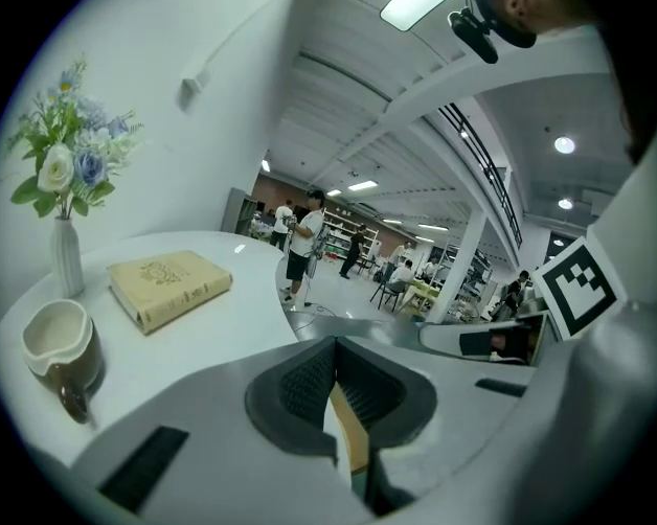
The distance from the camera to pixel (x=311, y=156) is 3.3 meters.
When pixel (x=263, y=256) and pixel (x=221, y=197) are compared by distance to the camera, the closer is pixel (x=263, y=256).
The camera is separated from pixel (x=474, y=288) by 2.9 meters.
